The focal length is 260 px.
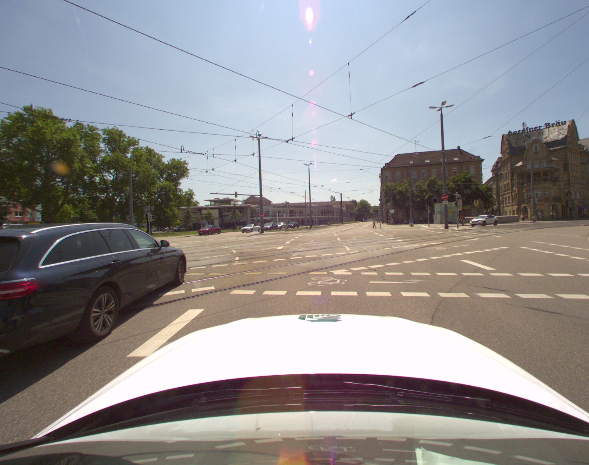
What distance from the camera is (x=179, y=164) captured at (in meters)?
61.7

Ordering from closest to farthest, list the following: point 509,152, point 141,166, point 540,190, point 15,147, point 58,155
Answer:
point 58,155 → point 15,147 → point 141,166 → point 540,190 → point 509,152

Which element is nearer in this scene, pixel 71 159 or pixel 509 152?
pixel 71 159

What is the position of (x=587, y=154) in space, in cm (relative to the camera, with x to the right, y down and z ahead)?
(8593, -2230, 6827)

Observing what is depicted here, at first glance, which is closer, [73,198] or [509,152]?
[73,198]

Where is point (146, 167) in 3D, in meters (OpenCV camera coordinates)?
(-27.38, -12.08, 50.44)

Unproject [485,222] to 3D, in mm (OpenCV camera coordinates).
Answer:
(25919, -1358, 33321)

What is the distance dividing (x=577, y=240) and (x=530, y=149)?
70.1 m

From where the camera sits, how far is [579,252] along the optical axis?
30.6 ft

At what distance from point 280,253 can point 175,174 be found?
182ft

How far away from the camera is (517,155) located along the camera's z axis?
230 feet

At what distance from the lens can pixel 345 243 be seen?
51.0ft

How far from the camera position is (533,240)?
1347 centimetres

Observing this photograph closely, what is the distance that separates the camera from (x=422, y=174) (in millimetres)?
70922

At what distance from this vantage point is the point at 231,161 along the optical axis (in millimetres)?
16922

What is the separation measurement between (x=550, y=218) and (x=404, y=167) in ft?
115

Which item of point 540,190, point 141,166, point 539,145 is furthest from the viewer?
point 539,145

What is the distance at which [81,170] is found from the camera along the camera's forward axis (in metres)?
42.9

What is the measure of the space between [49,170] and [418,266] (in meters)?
53.5

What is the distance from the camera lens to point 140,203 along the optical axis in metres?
55.5

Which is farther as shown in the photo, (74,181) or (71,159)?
(74,181)

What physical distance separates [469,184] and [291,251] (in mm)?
58172

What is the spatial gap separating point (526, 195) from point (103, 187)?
94.1 meters
